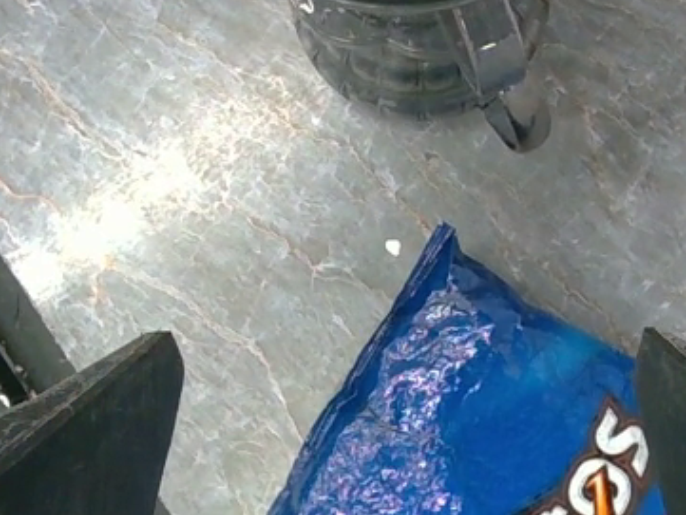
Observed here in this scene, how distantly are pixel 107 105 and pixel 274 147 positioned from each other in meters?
0.080

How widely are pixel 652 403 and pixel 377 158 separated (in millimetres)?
245

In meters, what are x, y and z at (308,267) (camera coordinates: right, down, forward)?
(-0.014, 0.004, 0.369)

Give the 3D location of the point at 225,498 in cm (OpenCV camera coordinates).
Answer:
(-5.1, 10.8, 37.2)

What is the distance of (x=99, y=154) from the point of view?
383mm

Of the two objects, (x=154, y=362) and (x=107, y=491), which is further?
(x=154, y=362)

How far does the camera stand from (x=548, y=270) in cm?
35.5

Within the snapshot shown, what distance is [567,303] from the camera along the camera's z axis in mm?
353

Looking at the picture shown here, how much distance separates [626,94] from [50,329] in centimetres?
27.9

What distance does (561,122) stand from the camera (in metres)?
0.355

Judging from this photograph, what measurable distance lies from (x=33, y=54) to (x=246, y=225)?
127mm

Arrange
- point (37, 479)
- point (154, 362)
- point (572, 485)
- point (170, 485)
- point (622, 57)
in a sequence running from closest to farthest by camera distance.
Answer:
point (37, 479), point (154, 362), point (572, 485), point (622, 57), point (170, 485)

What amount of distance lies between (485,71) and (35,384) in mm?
273

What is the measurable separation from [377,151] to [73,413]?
0.272 meters

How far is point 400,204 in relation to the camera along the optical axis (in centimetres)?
36.4

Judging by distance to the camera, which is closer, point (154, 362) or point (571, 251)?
point (154, 362)

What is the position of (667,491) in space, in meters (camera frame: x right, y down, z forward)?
(0.052, 0.038, 0.127)

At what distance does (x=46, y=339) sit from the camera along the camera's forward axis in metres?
0.389

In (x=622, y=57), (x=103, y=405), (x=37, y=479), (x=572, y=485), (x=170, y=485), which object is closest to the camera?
(x=37, y=479)

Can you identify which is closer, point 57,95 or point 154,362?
point 154,362

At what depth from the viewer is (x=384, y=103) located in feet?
1.180

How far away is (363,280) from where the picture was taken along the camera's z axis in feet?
1.199

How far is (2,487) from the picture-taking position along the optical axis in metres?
0.089
